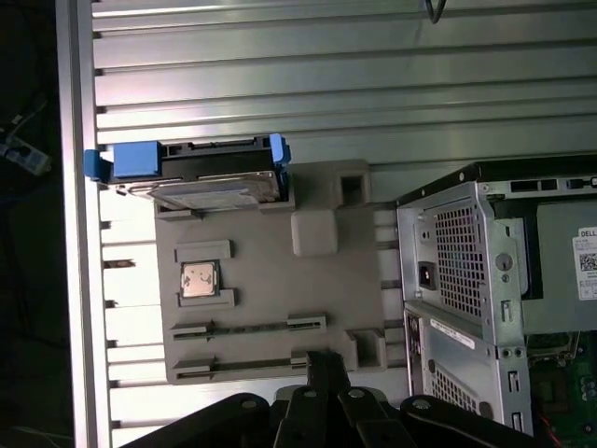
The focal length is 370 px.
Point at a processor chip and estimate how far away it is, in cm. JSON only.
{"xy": [200, 275], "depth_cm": 35.6}
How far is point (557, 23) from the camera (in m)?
0.389
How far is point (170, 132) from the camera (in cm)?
37.8
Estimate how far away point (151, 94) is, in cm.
38.0
